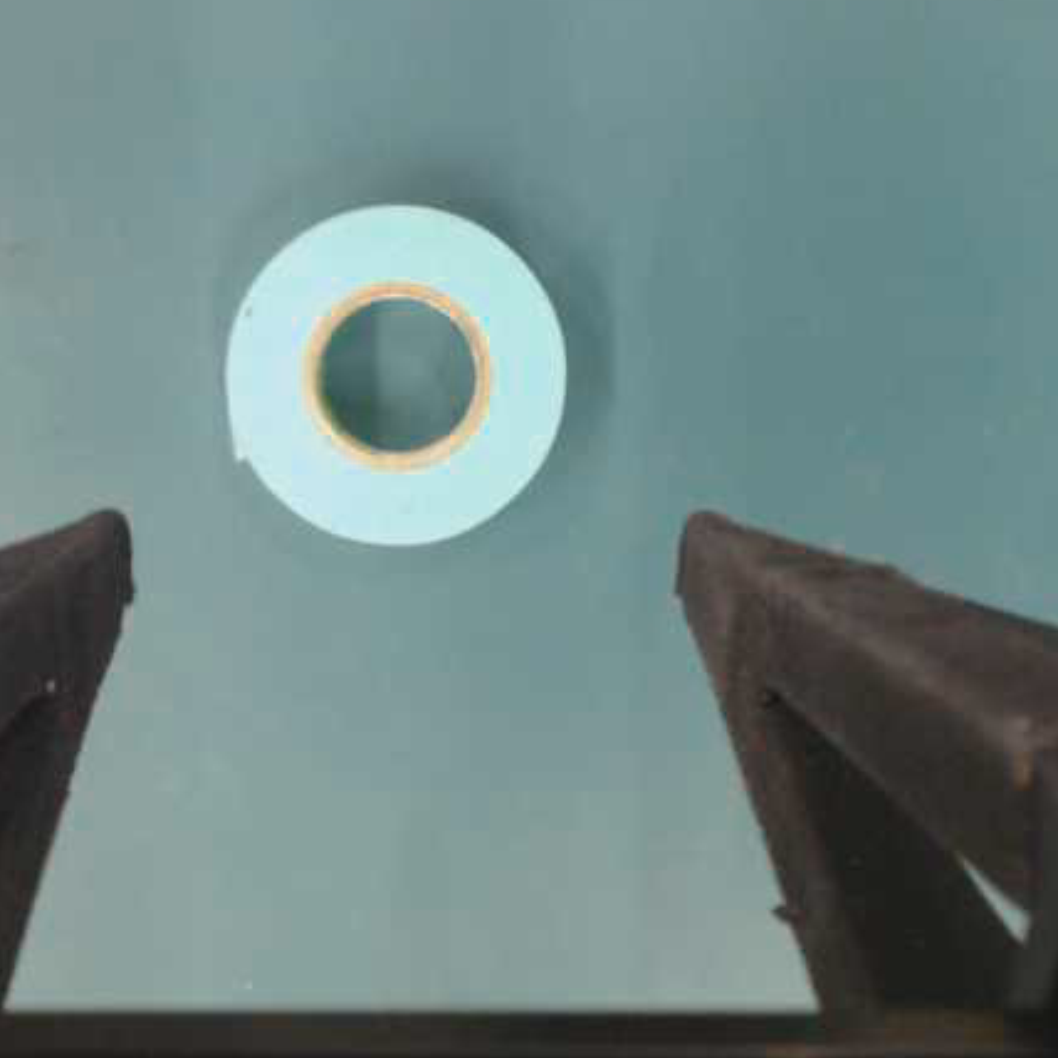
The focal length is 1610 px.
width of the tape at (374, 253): 2.1 in
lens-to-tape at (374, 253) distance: 9.9 in
